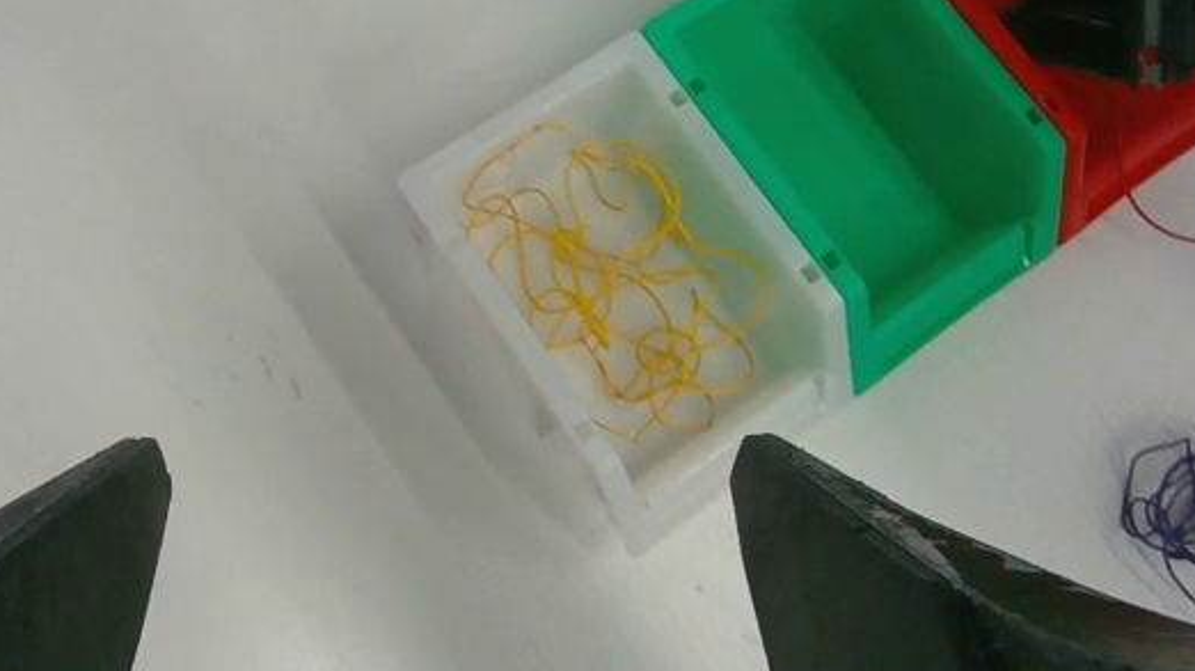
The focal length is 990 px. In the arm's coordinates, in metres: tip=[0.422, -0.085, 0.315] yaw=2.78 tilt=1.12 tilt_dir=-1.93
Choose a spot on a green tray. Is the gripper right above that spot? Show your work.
Green tray: at (891, 140)
Spot straight below the gripper: (457, 524)
Error right in the picture ~ 0.216 m
Error up in the picture ~ 0.182 m
Picture right, in the arm's axes = (cos(yaw), sin(yaw)) = (cos(2.78), sin(2.78)) = (-0.935, 0.354)
Picture up, in the arm's axes = (-sin(yaw), cos(yaw)) = (-0.354, -0.935)
Move = error right * picture right + error up * picture up = 0.216 * (-0.935, 0.354) + 0.182 * (-0.354, -0.935) = (-0.266, -0.094) m
Goal = tip + move = (0.422, -0.085) + (-0.266, -0.094) = (0.156, -0.179) m
Distance to move = sqrt((-0.266)**2 + (-0.094)**2) = 0.282 m
Lined up (within 0.02 m)? 0.282 >= 0.02, so no
